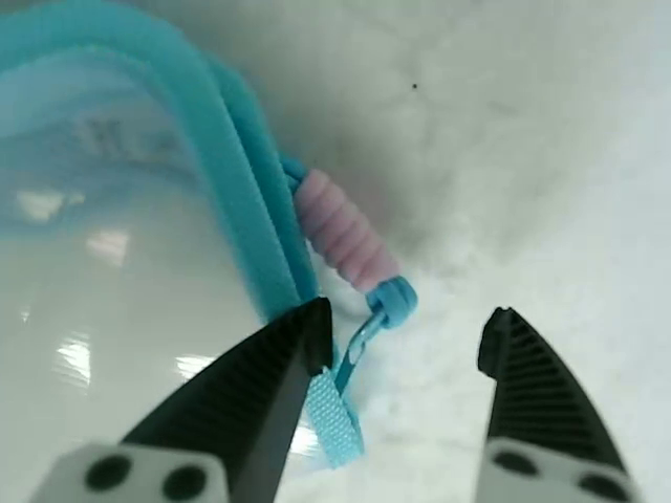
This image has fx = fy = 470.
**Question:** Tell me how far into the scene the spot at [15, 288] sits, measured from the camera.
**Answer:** about 6.3 inches

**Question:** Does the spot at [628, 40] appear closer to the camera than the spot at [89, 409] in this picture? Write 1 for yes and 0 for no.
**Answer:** 1

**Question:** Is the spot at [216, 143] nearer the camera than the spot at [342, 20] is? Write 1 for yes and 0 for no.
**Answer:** 1

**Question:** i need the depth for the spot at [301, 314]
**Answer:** about 5.0 inches

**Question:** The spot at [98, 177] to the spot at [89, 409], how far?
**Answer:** about 3.7 inches

